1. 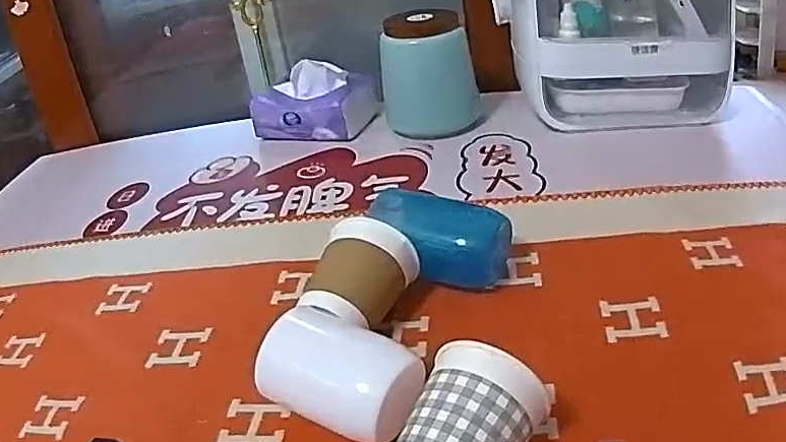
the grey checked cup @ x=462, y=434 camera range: 309 mm
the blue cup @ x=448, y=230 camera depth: 474 mm
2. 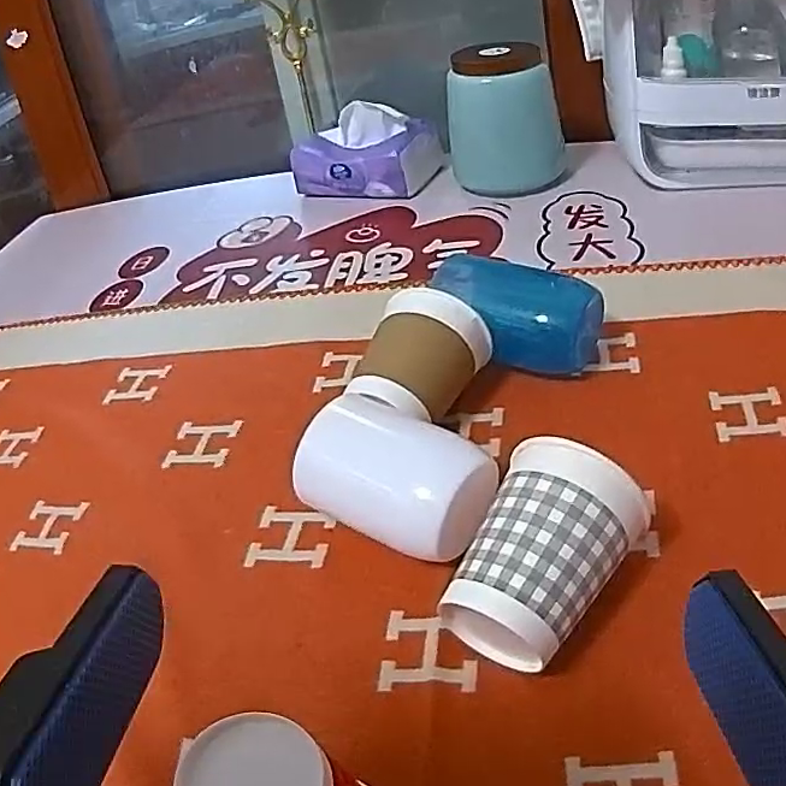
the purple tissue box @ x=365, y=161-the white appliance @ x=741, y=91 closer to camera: the white appliance
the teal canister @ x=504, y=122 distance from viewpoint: 677 mm
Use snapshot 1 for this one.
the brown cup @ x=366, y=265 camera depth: 447 mm
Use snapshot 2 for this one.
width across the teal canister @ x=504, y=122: 108 mm
